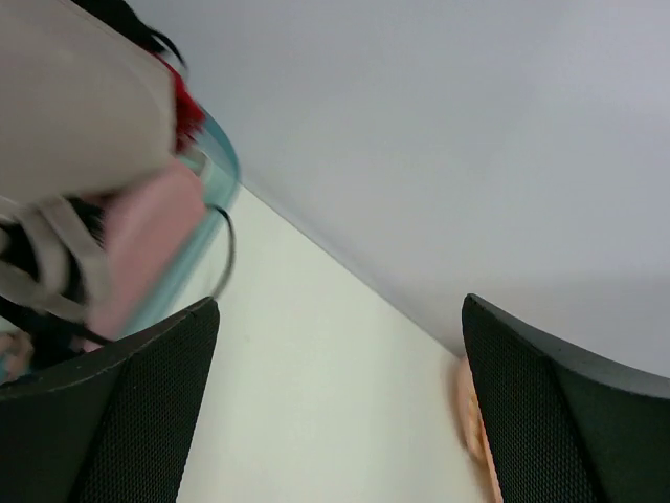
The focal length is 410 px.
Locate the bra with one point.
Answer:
(73, 115)

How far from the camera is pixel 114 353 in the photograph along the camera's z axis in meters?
0.09

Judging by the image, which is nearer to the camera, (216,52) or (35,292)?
(35,292)

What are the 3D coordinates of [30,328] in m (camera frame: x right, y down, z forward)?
(-0.197, 0.048, 0.258)

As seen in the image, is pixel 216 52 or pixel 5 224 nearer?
pixel 5 224

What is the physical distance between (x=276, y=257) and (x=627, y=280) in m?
0.52

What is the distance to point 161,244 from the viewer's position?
0.31m

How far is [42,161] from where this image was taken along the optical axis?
0.21m

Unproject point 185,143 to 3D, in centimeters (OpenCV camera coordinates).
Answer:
(-15.6, -11.1, 41.0)

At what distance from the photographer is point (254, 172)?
54.9 cm

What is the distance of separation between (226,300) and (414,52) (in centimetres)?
33.4

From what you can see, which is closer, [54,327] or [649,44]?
[54,327]

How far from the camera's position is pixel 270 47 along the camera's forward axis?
43.6 cm

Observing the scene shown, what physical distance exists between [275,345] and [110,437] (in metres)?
0.41

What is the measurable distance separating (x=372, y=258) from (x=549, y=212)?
0.26 meters

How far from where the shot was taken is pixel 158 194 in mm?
262

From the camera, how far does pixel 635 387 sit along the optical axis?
0.242ft

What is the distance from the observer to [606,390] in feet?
0.23
